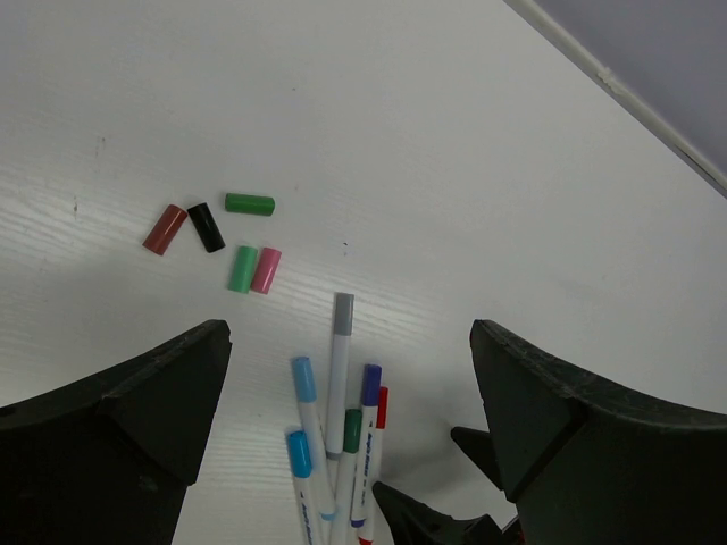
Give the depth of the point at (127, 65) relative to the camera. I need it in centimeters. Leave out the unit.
25.5
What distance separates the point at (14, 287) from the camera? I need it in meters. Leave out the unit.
0.232
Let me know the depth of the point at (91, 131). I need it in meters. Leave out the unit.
0.247
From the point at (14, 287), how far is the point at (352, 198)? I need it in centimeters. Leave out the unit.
21.2
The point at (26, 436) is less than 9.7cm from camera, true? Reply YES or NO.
YES
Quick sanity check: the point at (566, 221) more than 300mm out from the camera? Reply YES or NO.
YES
